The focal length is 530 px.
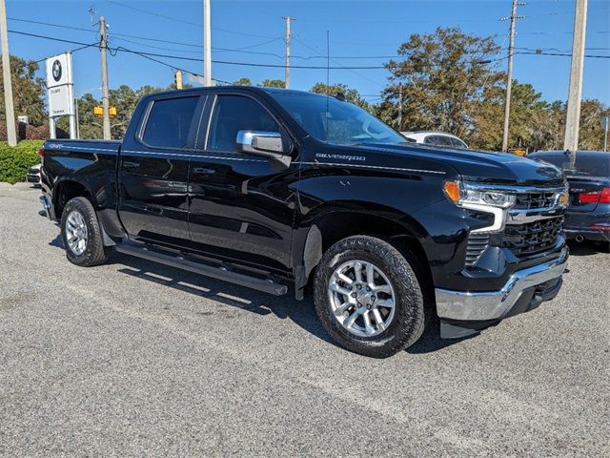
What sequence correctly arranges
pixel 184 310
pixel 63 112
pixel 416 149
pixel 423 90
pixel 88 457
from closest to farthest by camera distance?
pixel 88 457
pixel 416 149
pixel 184 310
pixel 63 112
pixel 423 90

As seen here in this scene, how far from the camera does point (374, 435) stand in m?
2.80

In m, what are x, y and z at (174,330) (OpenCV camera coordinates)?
(-1.06, 0.83, 4.29)

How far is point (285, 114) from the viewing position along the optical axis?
4.25 metres

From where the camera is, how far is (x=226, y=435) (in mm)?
2781

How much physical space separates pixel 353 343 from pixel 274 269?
3.14 ft

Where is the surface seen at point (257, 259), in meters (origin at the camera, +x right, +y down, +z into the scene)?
(-0.40, 0.25, 4.43)

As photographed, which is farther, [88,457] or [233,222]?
[233,222]

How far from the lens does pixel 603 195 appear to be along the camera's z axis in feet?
22.3

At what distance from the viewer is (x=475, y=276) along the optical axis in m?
3.30

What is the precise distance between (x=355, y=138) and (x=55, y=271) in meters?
3.98

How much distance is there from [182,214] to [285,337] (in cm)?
157

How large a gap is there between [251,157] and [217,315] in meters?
1.44

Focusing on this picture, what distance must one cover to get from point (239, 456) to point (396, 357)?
159cm

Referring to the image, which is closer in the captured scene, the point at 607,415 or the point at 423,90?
the point at 607,415

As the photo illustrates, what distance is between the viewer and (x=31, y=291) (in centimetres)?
535

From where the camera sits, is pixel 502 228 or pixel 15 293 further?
pixel 15 293

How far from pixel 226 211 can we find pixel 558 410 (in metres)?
2.85

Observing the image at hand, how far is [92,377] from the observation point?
3426mm

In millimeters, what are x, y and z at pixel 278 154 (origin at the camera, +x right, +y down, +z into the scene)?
(-203, -579, 4066)

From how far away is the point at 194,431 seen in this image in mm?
2811

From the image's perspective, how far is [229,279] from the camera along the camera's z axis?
175 inches

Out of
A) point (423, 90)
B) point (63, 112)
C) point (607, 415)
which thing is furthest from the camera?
point (423, 90)
